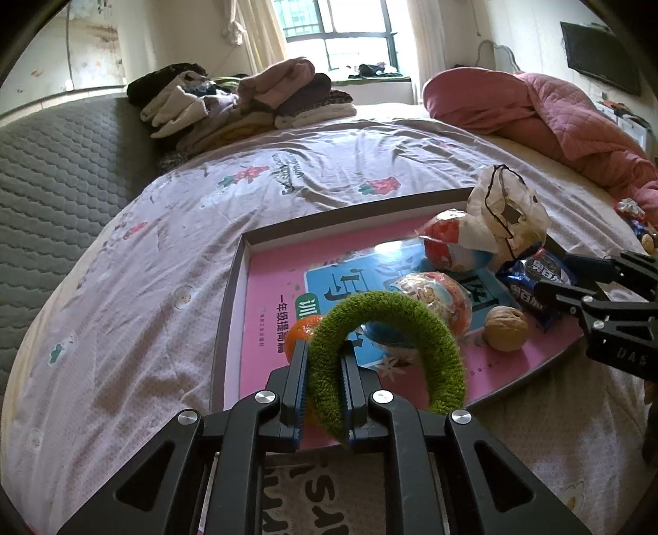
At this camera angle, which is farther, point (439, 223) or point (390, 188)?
point (390, 188)

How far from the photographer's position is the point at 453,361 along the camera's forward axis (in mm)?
93

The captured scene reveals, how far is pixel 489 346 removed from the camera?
14.5cm

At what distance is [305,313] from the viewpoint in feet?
0.669

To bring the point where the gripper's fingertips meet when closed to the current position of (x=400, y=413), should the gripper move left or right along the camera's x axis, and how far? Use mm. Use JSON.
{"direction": "right", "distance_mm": 23}

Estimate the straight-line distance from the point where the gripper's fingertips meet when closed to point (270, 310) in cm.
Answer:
9.4

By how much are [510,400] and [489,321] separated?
55 mm

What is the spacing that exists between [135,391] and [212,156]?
0.764m

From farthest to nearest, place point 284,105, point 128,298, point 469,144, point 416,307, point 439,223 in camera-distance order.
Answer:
point 284,105 → point 469,144 → point 128,298 → point 439,223 → point 416,307

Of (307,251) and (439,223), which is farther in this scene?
(307,251)

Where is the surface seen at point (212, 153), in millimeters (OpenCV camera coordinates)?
(-379, -433, 717)

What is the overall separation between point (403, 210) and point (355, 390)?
240mm

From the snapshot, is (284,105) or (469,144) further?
(284,105)

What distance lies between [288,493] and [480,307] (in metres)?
0.185

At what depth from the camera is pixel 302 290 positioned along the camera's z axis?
0.224 metres

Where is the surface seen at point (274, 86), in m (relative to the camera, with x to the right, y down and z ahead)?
(-0.219, -0.849, 0.846)

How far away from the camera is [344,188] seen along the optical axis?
1.212 ft

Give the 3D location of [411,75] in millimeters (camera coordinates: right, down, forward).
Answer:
(963, -2301, 2009)

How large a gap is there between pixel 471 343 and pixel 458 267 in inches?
2.44

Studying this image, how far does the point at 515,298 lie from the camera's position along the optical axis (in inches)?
6.44

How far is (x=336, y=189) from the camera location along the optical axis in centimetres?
36.7

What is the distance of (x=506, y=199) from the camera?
0.191m

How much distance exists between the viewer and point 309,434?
0.129 metres

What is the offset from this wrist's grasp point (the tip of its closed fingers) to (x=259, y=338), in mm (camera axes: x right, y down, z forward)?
(-51, 9, 60)

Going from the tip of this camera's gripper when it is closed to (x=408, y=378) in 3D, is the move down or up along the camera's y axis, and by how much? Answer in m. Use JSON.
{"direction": "down", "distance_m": 0.025}

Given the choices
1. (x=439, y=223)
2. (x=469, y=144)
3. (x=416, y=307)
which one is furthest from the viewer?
(x=469, y=144)

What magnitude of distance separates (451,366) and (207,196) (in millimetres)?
491
